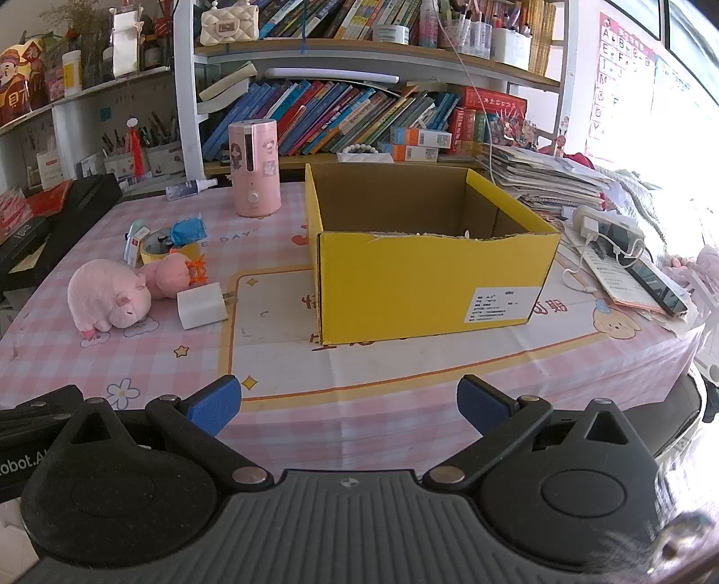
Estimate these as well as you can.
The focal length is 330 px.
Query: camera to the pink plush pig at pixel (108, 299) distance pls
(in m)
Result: 0.285 meters.
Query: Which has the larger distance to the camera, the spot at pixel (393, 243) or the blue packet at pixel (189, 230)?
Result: The blue packet at pixel (189, 230).
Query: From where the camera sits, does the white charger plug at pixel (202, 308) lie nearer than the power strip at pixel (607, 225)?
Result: Yes.
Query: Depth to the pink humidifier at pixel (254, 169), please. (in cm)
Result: 49.9 centimeters.
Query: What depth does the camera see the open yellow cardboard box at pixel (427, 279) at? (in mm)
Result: 289 millimeters.
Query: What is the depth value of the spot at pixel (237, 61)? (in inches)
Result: 26.9 inches.
